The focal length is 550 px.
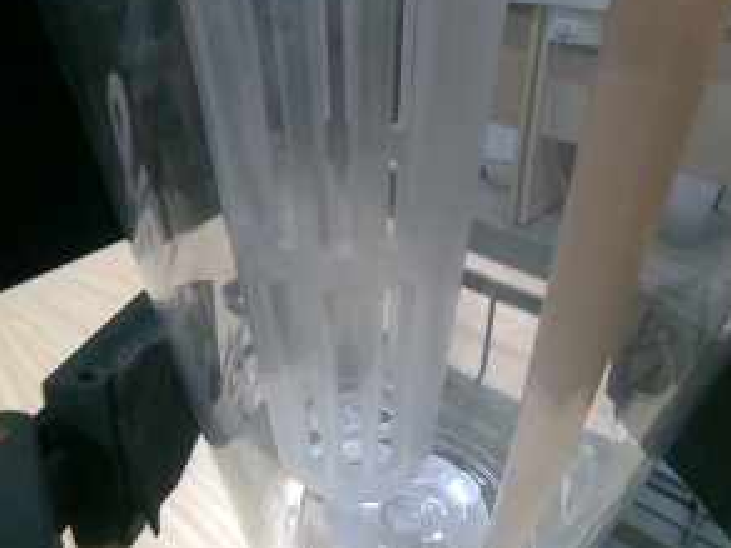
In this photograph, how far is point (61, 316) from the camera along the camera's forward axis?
40.5 cm

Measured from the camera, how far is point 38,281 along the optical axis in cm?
44.5

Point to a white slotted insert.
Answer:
(351, 253)

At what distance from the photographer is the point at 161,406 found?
0.075 meters

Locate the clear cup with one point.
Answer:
[214, 216]

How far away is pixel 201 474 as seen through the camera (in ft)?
0.957

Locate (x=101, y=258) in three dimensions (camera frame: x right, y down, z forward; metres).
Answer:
(-0.230, -0.013, 0.470)

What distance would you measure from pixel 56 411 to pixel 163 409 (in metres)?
0.015

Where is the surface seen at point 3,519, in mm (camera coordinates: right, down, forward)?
(-33, 22, 49)

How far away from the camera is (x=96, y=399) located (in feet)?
0.208

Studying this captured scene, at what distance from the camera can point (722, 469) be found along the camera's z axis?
0.073m

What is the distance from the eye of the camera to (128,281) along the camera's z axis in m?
0.441

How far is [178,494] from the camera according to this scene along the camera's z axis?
0.282m
